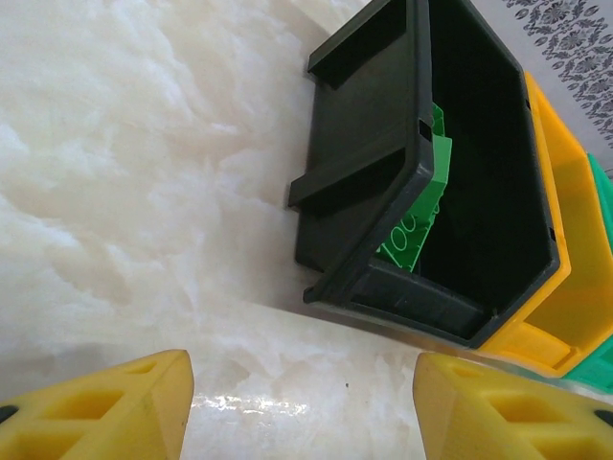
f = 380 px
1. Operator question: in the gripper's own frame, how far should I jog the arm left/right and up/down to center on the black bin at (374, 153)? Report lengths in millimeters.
right 27; up 36
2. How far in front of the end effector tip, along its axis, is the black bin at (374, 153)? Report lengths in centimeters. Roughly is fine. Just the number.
7
